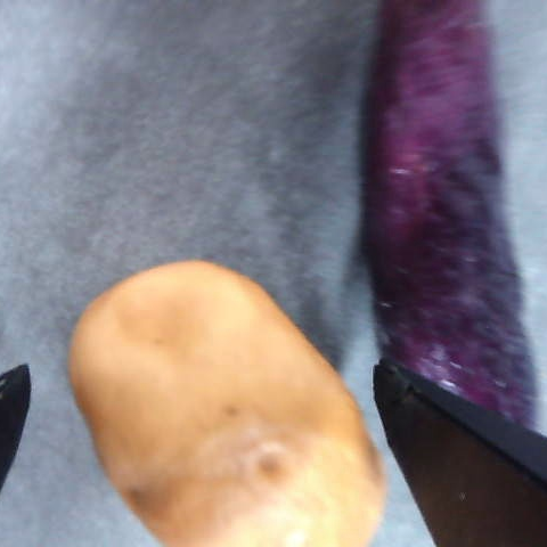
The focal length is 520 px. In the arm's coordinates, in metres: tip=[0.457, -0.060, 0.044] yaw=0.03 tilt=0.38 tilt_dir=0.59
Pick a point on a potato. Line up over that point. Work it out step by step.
Potato: pixel (231, 439)
Spot straight below the gripper: (203, 378)
Offset right in the image ≈ -0.003 m
Offset up in the image ≈ -0.003 m
Image right, in the arm's axes = (cos(yaw), sin(yaw)) = (cos(0.03), sin(0.03)) = (1.000, 0.030)
Image up, in the arm's axes = (-sin(yaw), cos(yaw)) = (-0.030, 1.000)
Move = offset right × image right + offset up × image up = -0.003 × (1.000, 0.030) + (-0.003) × (-0.030, 1.000) = (-0.003, -0.003) m
New position = tip + move = (0.457, -0.060) + (-0.003, -0.003) = (0.454, -0.063) m
Length of the move = √((-0.003)² + (-0.003)²) = 0.004 m
Already lined up (within 0.02 m)? 0.004 < 0.02, so yes
